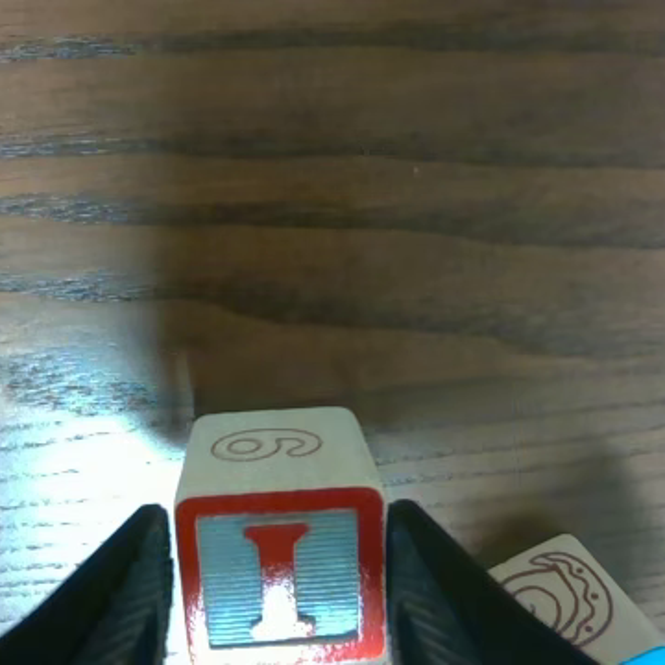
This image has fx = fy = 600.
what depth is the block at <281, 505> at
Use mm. 84
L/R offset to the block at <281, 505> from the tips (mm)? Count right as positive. +2
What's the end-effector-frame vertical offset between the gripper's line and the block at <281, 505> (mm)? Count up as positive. +14
